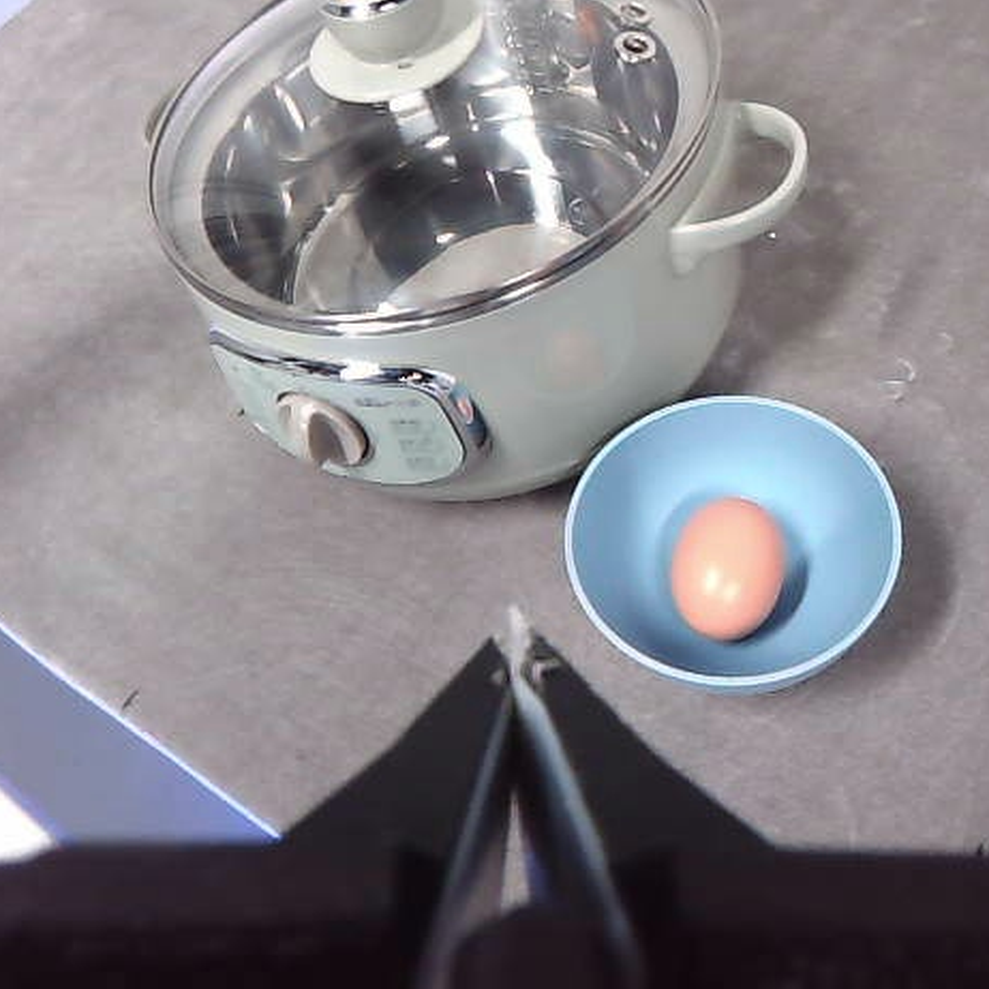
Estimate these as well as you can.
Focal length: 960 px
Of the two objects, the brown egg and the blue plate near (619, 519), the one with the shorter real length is the brown egg.
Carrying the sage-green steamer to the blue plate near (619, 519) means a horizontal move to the right in the frame.
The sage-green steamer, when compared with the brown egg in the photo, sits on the left.
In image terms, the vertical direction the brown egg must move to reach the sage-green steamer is up.
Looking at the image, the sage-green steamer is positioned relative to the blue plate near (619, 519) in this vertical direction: up.
